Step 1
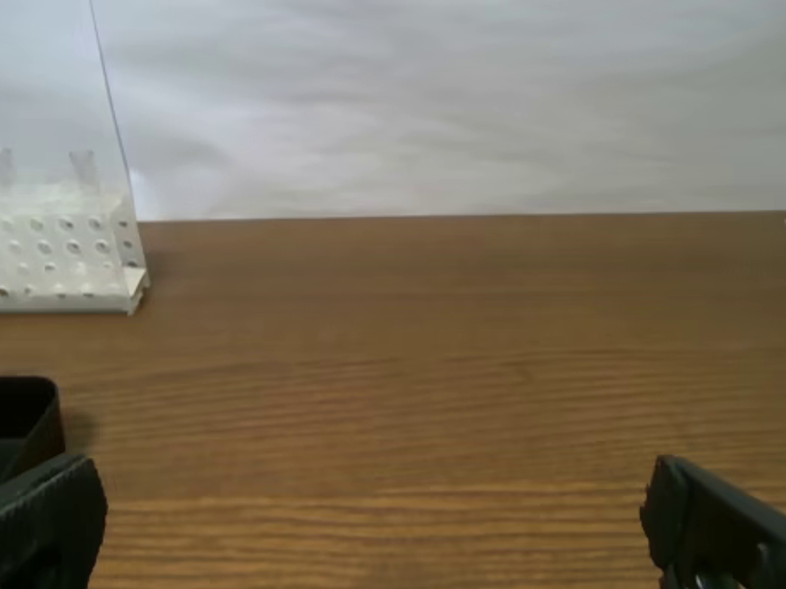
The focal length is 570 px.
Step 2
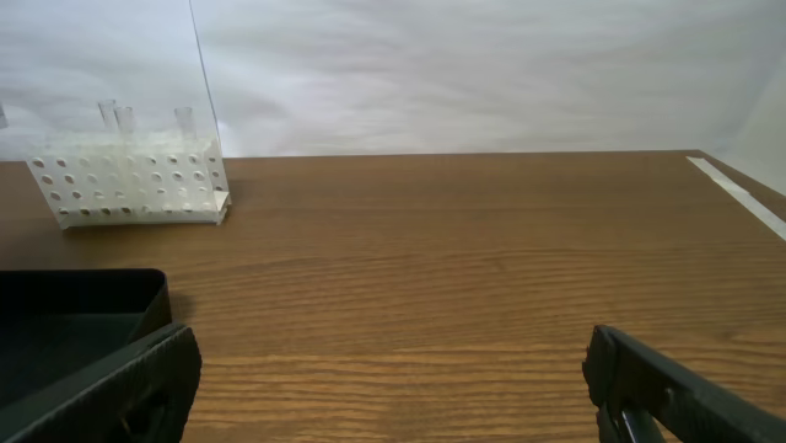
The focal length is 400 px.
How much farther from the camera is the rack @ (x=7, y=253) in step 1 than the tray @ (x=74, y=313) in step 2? 98mm
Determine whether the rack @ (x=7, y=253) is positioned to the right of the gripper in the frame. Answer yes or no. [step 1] No
